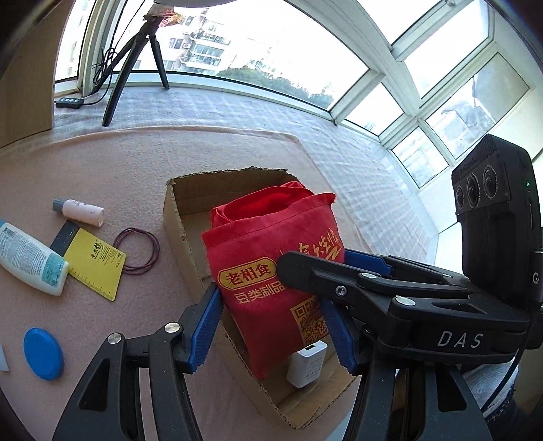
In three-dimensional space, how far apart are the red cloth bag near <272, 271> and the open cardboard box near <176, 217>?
9.7 cm

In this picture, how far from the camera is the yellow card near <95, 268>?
14.7 cm

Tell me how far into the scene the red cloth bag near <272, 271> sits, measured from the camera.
11.1 cm

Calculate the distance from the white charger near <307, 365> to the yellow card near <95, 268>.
22.7 cm

